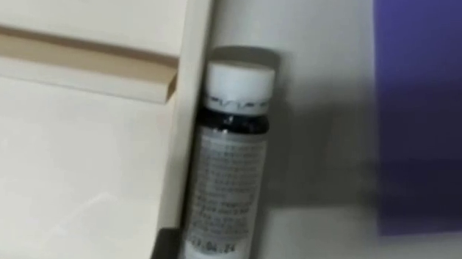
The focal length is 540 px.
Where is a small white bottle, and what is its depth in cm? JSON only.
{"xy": [228, 161], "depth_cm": 16.8}
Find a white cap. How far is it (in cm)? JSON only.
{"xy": [242, 80], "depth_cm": 16.2}
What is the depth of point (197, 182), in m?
0.175
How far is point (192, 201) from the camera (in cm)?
17.8
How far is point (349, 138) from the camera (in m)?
0.185
